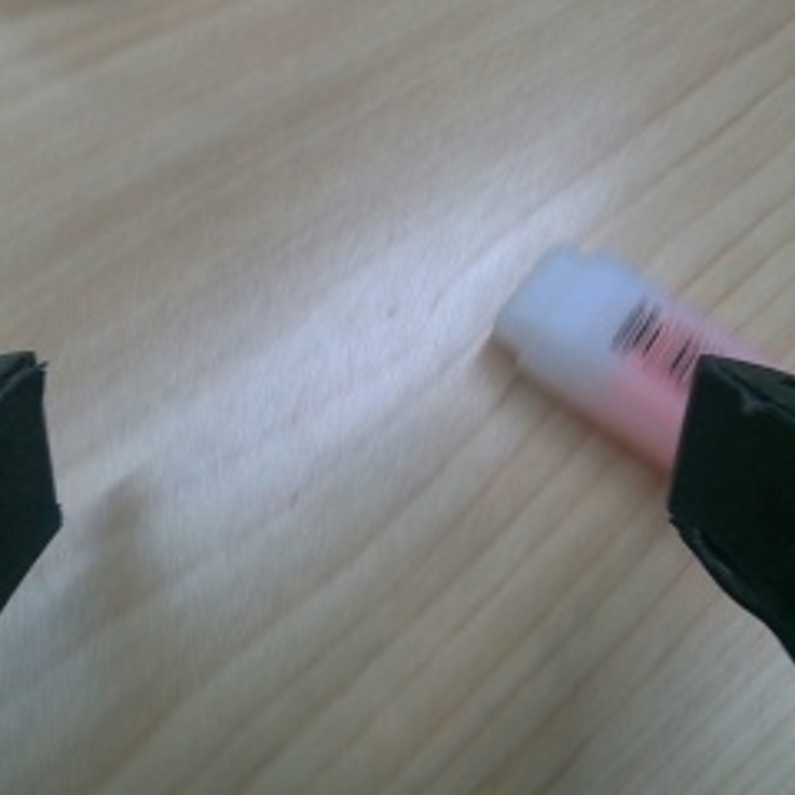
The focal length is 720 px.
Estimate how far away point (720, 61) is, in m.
0.159
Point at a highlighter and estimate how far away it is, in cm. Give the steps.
Position in the image: (611, 339)
Edge pixels: (574, 408), (654, 290)
Size in the image = √((654 − 574)² + (408 − 290)²) = 143 px
Physical size ≈ 2.4 cm
Depth = focal length × physical size / size in the image = 720 × 2.4 / 143 = 12.1 cm
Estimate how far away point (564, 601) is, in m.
0.118
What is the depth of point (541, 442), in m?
0.127
